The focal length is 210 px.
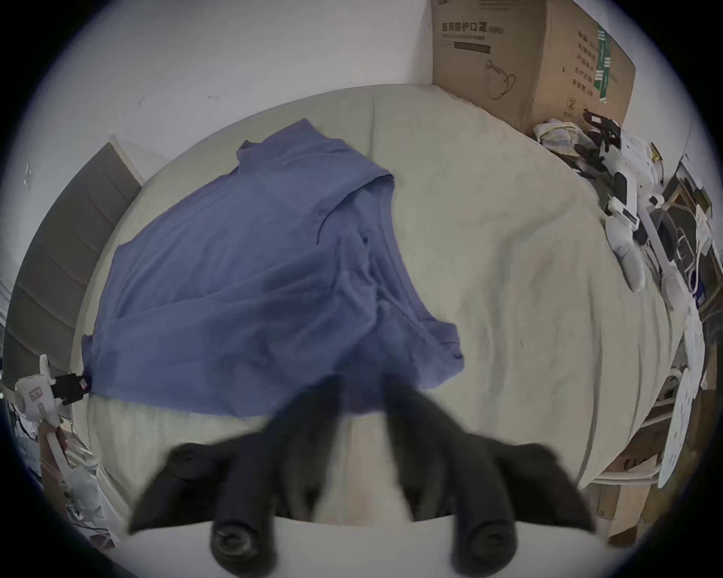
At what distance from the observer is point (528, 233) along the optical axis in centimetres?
18.5

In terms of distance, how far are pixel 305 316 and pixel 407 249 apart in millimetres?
105

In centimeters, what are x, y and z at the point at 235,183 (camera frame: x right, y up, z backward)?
(-21.8, 18.5, -30.2)

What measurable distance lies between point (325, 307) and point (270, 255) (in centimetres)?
9.1

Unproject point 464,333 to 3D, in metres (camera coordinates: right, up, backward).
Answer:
(0.078, -0.034, -0.148)

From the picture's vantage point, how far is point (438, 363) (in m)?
0.14

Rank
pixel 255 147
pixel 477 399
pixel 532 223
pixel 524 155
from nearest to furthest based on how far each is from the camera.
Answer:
pixel 477 399
pixel 532 223
pixel 524 155
pixel 255 147

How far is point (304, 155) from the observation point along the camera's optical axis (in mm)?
306

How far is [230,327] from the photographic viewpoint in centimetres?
15.4

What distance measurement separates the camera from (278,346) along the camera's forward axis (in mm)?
147

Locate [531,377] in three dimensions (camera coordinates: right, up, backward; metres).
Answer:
(0.133, -0.069, -0.123)

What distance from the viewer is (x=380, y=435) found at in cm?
12.3

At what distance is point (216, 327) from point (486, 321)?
0.22 meters

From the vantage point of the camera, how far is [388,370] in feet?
0.44

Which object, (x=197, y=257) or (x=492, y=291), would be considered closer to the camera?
(x=492, y=291)

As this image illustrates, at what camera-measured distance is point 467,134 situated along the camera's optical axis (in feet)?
0.99

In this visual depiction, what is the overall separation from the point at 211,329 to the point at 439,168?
322 millimetres

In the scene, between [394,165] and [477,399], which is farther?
[394,165]

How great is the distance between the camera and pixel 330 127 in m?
0.36

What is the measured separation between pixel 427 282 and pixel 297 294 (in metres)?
0.11

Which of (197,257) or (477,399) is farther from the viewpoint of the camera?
(197,257)

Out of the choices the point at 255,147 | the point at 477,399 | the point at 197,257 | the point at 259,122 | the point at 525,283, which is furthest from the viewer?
the point at 259,122

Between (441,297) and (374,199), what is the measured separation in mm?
127
